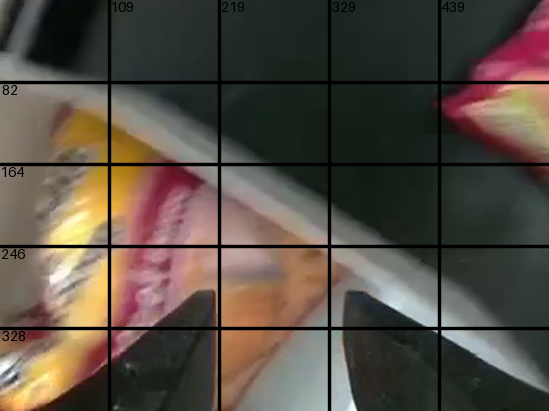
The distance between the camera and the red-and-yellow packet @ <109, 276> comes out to 15.2 cm.
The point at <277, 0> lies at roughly 17.7 cm from the camera.
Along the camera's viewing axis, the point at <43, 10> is 18.0 cm out.
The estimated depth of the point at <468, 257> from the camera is 18.1 cm.
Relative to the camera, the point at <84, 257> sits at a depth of 15.4 cm.
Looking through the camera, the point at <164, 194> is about 14.7 cm away.
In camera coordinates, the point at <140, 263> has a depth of 15.0 cm.
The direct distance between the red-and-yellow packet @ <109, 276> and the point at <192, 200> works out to 3.5 cm.
